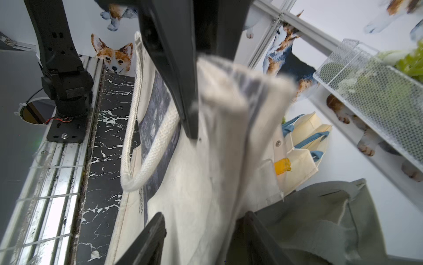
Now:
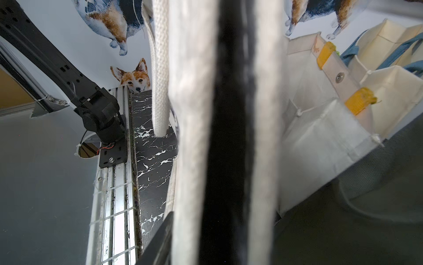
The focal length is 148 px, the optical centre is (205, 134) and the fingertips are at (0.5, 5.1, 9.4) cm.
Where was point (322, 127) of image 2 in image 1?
[258, 175]
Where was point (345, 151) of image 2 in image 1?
[265, 196]
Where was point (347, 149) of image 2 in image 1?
[267, 196]
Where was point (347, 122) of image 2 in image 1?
[272, 178]
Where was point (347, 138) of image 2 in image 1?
[269, 189]
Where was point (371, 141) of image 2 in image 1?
[279, 196]
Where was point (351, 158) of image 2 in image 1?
[267, 202]
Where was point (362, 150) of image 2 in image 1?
[273, 199]
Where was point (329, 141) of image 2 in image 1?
[259, 187]
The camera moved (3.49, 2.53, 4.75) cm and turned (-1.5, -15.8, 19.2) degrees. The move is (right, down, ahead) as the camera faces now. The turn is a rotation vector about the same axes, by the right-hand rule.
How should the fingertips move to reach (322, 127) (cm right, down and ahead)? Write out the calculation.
Match in image 1: (258, 175)
Lens distortion: small, but non-square pixels can throw off triangulation
Depth by eye ≈ 18.8 cm
Right of the camera = (x − centre x) × depth / focal length = (322 − 205) × 18.8 / 148 = 14.9 cm
Down from the camera = (y − centre y) × depth / focal length = (127 − 134) × 18.8 / 148 = -0.9 cm
Offset = (right, down, depth) − fingertips = (14.9, -0.9, 18.8) − (0.5, 5.1, 9.4) = (14.4, -6.0, 9.4) cm
Would the fingertips close on that exact spot? no
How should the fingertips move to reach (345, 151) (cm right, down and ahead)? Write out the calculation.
Match in image 1: (265, 196)
Lens distortion: small, but non-square pixels can throw off triangulation
Depth by eye ≈ 16.8 cm
Right of the camera = (x − centre x) × depth / focal length = (345 − 205) × 16.8 / 148 = 15.9 cm
Down from the camera = (y − centre y) × depth / focal length = (151 − 134) × 16.8 / 148 = 1.9 cm
Offset = (right, down, depth) − fingertips = (15.9, 1.9, 16.8) − (0.5, 5.1, 9.4) = (15.4, -3.2, 7.4) cm
Would the fingertips close on that exact spot? no
